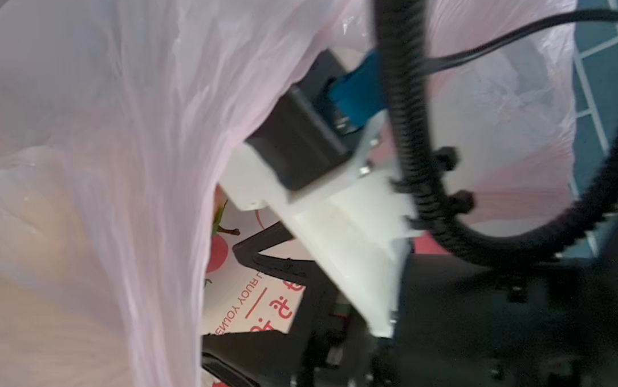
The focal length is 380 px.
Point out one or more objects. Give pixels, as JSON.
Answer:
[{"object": "plastic bag", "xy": [39, 171]}]

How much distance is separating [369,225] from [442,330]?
0.04 meters

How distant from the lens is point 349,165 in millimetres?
115

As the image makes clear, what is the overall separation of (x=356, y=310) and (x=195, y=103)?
10.6cm

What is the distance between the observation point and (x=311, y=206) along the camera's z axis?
0.380 ft

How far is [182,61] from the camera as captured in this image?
81 mm

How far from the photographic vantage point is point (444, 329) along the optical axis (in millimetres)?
145

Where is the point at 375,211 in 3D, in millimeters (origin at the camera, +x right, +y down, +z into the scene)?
(19, 6, 130)

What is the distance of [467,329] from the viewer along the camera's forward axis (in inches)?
5.63

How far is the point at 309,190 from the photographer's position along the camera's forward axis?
115mm

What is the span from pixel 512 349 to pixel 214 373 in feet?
0.38

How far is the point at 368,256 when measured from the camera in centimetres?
13.7

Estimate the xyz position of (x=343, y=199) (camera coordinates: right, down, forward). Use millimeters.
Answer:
(9, 2, 125)

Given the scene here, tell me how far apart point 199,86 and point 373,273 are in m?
0.09

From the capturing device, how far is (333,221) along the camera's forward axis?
122 millimetres
